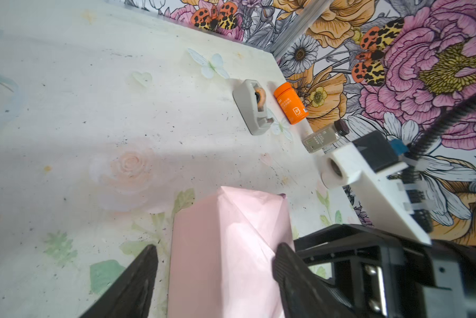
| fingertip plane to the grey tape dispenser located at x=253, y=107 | 345mm. |
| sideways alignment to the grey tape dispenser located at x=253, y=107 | Right by 86mm. |
